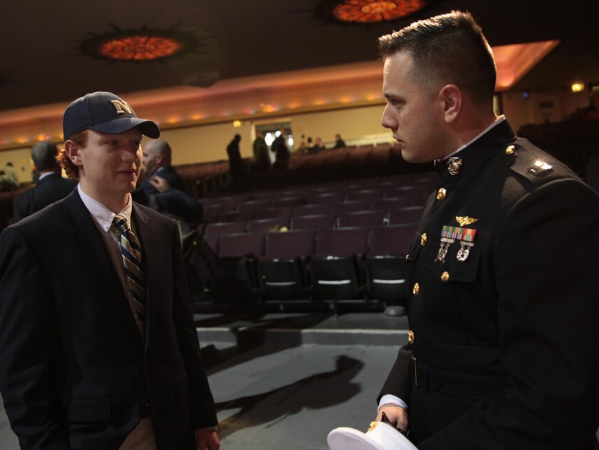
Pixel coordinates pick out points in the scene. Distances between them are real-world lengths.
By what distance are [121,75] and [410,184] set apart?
27.6 ft

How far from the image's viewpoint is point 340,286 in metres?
4.86

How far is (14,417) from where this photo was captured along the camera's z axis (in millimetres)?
1229

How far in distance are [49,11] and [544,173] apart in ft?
29.8

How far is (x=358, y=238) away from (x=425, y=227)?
4.26 metres

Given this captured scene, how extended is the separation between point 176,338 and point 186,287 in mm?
179

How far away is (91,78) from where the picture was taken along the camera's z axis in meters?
12.8

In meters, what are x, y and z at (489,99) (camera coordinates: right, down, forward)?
(0.37, -0.24, 1.01)

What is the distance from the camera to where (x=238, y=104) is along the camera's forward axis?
21125mm

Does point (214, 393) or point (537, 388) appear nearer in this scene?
point (537, 388)

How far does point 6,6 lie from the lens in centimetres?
754

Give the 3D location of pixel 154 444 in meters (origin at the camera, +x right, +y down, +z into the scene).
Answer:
(-0.41, 0.62, 1.43)

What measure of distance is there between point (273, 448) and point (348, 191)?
641 centimetres

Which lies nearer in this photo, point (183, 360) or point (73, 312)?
point (73, 312)

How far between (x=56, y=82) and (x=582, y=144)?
12786 millimetres

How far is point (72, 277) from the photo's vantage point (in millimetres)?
1308

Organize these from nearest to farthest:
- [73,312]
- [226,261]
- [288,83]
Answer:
[73,312]
[226,261]
[288,83]

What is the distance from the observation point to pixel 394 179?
32.7ft

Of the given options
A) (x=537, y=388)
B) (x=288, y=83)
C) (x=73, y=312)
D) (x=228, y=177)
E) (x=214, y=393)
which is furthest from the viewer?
(x=288, y=83)

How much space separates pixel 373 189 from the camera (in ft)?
28.2

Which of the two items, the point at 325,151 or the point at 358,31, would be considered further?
the point at 325,151

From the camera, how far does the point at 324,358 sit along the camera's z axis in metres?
4.08

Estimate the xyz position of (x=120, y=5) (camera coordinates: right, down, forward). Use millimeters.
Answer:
(-2986, -3656, 8270)
